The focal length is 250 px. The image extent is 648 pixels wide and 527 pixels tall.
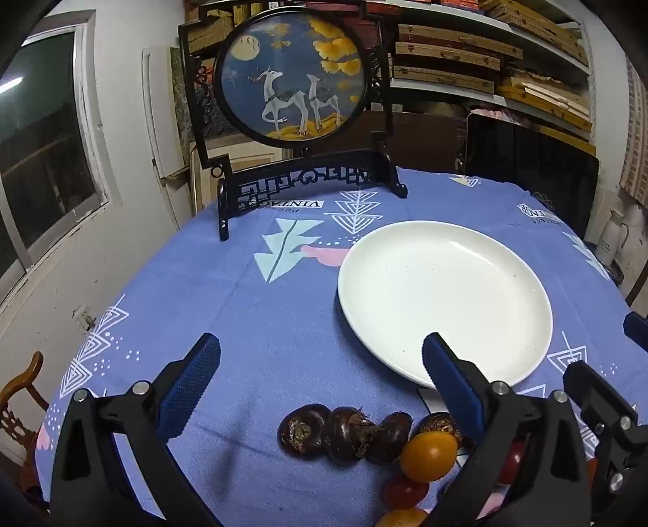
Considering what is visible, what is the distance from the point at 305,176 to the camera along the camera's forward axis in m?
0.482

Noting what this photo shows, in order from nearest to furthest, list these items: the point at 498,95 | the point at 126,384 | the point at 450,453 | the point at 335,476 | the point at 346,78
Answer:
the point at 450,453
the point at 335,476
the point at 126,384
the point at 346,78
the point at 498,95

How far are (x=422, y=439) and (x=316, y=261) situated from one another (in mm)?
255

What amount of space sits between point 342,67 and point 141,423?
21.38 inches

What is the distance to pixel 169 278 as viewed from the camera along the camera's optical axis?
327 millimetres

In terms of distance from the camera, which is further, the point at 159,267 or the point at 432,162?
the point at 432,162

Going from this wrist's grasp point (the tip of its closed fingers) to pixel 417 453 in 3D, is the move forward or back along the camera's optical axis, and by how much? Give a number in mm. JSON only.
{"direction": "back", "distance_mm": 24}

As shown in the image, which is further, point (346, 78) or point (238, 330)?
point (346, 78)

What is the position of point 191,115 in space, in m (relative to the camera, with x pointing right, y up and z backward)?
(-0.223, 0.262, -0.331)

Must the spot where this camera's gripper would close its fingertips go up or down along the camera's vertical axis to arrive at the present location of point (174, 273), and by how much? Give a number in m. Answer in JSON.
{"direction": "up", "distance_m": 0.024}

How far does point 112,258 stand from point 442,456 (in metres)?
1.325

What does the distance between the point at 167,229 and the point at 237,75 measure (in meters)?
1.174

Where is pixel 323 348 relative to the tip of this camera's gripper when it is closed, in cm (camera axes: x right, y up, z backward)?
(0.3, -4.3, -9.7)

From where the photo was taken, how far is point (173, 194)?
1.234 m

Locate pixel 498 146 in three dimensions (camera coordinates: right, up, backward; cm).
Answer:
(83.8, 56.3, -85.0)

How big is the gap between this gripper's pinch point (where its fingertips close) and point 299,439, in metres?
0.090

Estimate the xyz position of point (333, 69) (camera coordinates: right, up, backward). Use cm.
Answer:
(2.4, 37.5, -36.5)

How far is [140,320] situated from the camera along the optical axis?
25.7cm

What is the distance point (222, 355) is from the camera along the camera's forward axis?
0.225 meters

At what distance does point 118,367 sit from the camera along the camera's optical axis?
198 millimetres

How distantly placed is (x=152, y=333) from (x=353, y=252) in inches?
10.36

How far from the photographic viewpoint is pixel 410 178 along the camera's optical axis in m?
0.587

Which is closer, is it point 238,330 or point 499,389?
point 499,389

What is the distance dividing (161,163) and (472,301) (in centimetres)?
148.2

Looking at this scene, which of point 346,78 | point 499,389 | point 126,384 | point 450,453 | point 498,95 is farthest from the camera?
point 498,95

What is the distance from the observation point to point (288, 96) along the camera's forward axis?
1.233ft

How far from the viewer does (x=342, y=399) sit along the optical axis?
186 millimetres
